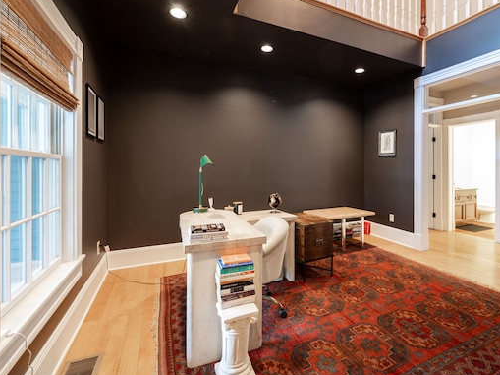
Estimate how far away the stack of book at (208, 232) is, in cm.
149.1
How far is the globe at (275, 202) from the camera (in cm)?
292.0
